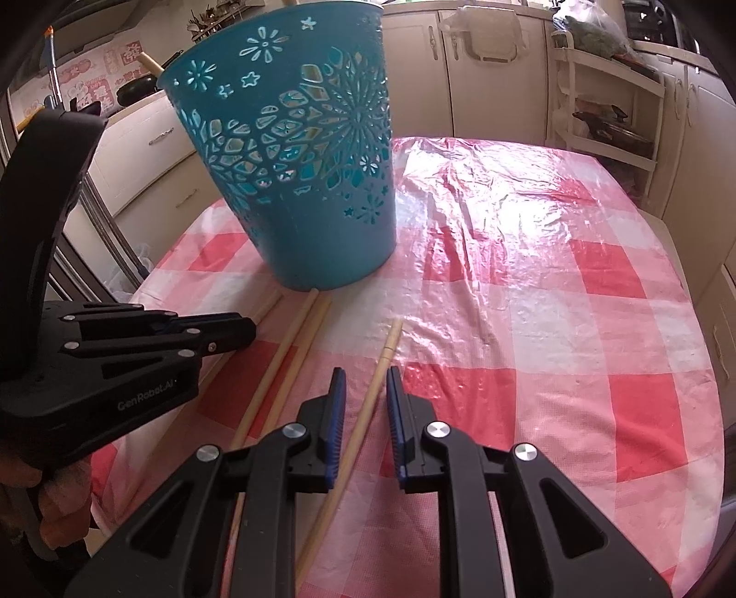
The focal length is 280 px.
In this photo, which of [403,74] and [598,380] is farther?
[403,74]

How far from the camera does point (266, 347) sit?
159 millimetres

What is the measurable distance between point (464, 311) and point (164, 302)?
246 millimetres

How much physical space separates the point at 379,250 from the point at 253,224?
7.9 centimetres

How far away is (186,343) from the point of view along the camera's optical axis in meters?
0.10

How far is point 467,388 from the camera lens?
4.77 inches

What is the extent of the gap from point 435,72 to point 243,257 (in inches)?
39.54

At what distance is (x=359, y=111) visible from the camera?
10.6 cm

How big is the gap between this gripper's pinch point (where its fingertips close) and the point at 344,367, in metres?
0.02

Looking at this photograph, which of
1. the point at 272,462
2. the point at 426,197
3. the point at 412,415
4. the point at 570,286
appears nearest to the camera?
the point at 272,462

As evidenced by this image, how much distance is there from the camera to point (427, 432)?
0.253ft

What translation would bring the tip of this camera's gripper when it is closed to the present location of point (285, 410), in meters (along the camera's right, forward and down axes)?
(-0.042, 0.001, 0.014)

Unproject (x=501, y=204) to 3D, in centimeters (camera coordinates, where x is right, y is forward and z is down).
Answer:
(11.3, 21.0, -8.8)

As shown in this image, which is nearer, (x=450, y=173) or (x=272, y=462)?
(x=272, y=462)

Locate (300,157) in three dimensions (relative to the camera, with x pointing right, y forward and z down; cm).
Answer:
(-3.0, 11.0, -6.7)

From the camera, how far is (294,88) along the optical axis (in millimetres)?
84

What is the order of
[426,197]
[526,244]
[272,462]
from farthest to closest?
[426,197] → [526,244] → [272,462]

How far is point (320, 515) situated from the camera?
94 mm

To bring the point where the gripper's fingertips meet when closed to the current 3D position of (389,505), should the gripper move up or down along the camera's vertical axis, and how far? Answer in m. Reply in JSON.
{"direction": "down", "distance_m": 0.043}

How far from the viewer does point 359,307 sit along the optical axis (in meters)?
0.17

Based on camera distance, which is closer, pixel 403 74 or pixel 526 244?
pixel 526 244

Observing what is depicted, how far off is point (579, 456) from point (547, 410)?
28mm

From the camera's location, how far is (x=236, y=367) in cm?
15.2

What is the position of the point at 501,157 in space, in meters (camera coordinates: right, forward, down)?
(0.157, 0.272, -0.177)

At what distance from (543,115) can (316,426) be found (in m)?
1.16

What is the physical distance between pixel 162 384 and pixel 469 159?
1.103 ft

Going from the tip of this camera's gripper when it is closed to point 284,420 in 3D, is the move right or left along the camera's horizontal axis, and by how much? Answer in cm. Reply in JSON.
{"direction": "left", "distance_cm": 4.2}
